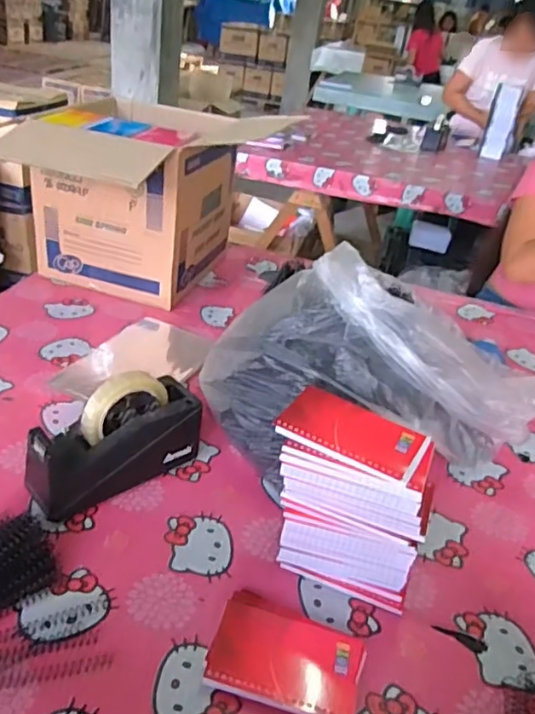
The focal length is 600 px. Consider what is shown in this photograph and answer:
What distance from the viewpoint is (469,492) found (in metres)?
0.815

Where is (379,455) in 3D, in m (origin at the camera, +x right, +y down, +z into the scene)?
(0.105, 0.093, 0.573)

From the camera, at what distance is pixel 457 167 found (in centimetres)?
264.5

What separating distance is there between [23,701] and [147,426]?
0.295 metres

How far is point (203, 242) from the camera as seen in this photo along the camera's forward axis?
119.0 cm

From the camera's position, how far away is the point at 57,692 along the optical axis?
20.28 inches

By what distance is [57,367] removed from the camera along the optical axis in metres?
0.928

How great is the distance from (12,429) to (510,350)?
3.001 feet

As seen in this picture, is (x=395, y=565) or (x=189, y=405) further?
(x=189, y=405)

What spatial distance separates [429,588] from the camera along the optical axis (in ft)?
2.194

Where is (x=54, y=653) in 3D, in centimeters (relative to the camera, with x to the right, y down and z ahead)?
(-19.6, 27.2, 54.4)

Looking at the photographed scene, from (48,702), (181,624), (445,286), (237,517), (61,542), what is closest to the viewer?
(48,702)

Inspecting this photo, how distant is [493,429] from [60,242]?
0.827m

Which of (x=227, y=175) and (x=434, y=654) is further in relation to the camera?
(x=227, y=175)

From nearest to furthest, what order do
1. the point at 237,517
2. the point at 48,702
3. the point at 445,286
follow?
the point at 48,702
the point at 237,517
the point at 445,286

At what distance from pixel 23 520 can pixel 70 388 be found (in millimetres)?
327

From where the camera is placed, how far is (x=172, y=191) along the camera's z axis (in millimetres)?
1012

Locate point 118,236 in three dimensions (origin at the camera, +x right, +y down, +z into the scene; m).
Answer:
(-0.272, -0.221, 1.083)

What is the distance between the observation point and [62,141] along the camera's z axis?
1.024 m

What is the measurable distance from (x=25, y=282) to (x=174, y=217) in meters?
0.348

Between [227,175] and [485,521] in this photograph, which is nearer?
[485,521]

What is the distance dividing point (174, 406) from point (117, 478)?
0.108m

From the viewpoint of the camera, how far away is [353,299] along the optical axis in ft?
2.344
